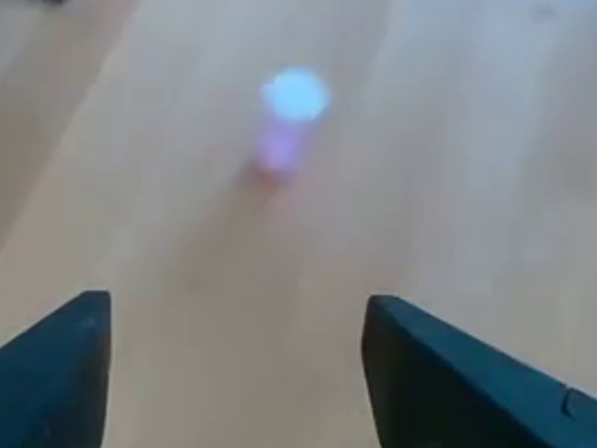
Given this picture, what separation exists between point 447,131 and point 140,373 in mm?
214

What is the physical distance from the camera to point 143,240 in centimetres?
35.2

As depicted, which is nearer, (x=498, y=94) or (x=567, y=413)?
(x=567, y=413)

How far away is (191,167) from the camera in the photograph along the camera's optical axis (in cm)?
37.5

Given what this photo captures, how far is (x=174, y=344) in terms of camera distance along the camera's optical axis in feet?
1.091

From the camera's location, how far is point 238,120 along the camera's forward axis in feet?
1.288

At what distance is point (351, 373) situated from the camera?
0.345 meters

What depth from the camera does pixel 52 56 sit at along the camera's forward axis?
388mm

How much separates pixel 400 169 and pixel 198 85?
4.70 inches

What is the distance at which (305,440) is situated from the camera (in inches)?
12.87

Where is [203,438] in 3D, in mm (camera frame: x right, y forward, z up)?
(-43, 318, -95)

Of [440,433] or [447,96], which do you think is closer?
[440,433]

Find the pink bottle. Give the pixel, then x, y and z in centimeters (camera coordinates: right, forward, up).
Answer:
[291,123], at (-0.5, 33.9, 4.7)

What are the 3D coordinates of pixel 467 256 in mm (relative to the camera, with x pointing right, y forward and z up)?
(83, 383, -16)

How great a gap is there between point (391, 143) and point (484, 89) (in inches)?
2.77

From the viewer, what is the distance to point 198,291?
0.346 meters

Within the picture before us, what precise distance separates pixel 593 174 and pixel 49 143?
0.294 meters

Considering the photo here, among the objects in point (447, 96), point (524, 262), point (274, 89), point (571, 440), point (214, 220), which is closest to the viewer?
point (571, 440)
